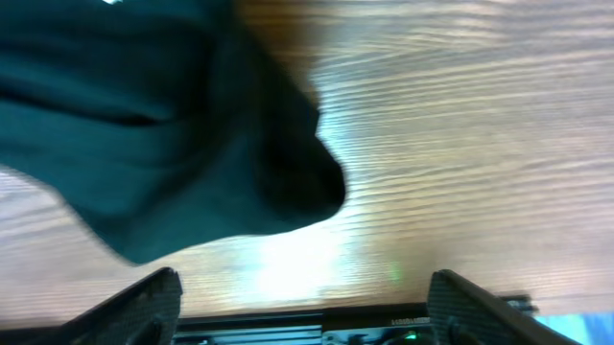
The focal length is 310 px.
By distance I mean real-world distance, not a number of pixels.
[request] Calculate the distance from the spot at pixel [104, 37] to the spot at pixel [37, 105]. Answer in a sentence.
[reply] That's roughly 2.4 inches.
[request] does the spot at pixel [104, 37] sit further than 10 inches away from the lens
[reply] no
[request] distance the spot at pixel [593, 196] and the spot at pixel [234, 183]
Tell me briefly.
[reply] About 12.0 inches apart.
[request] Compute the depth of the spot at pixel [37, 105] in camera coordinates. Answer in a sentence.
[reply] That's 7.0 inches.
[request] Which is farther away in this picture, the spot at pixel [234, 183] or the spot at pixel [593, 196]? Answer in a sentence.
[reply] The spot at pixel [593, 196] is farther.
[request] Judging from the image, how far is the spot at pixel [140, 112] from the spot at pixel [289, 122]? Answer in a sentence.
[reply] The distance is about 3.4 inches.
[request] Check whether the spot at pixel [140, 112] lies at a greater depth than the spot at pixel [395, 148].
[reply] no
